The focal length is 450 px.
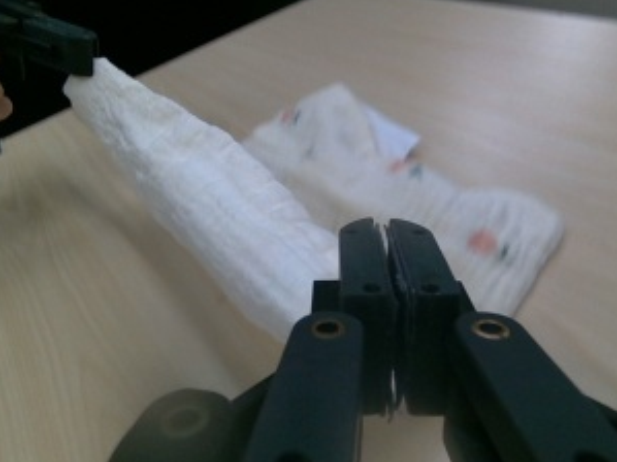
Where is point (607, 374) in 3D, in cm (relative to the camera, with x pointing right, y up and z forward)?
(13.0, -6.2, 18.4)

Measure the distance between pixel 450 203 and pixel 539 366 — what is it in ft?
0.766

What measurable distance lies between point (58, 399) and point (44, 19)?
224mm

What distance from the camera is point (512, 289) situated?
0.226 metres

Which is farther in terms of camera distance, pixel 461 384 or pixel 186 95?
pixel 186 95

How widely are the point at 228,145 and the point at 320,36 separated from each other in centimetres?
38.3

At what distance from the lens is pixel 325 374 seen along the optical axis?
0.062 meters

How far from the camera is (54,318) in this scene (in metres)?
0.293

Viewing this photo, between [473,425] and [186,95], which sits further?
[186,95]

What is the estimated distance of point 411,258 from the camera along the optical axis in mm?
89

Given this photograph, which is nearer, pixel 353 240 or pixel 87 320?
pixel 353 240

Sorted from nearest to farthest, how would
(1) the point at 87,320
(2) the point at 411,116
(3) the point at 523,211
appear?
(3) the point at 523,211 → (1) the point at 87,320 → (2) the point at 411,116

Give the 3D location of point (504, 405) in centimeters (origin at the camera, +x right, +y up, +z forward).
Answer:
(2.4, -2.2, 5.4)

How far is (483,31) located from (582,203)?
0.277 metres

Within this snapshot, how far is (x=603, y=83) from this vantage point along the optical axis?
1.109ft

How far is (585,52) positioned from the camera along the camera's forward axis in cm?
37.9

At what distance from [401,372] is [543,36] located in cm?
45.6

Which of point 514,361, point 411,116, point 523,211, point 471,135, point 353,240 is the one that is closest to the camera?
point 514,361

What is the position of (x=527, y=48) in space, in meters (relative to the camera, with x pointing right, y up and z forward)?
(0.208, 0.174, 0.409)

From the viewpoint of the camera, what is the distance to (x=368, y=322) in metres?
0.080

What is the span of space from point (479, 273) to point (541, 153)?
0.381 feet

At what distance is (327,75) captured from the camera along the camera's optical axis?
1.515ft

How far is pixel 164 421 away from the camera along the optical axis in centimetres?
5.8
